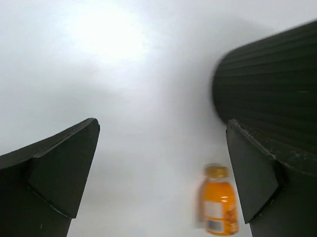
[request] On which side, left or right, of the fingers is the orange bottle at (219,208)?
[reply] Right
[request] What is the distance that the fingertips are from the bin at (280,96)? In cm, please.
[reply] 18.2cm
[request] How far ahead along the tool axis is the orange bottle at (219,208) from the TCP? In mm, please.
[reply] 28mm
